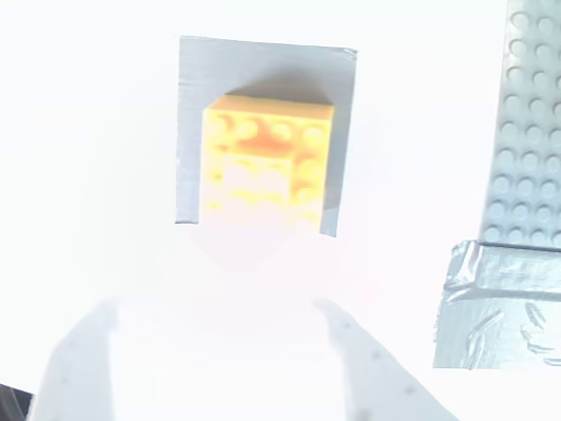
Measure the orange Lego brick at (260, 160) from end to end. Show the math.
True size ≈ 3.2 cm
Endpoints: (203, 157), (326, 165)
Size in the image = √((326 - 203)² + (165 - 157)²) = 123 px
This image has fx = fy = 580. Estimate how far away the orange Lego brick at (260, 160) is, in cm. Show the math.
Depth = focal length · true size / size in the image = 580 · 3.2 / 123 = 15.1 cm
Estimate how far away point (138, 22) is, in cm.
16.0
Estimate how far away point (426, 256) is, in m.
0.169
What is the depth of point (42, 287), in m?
0.203
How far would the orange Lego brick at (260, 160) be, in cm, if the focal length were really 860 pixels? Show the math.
Depth = focal length · true size / size in the image = 860 · 3.2 / 123 = 22.4 cm
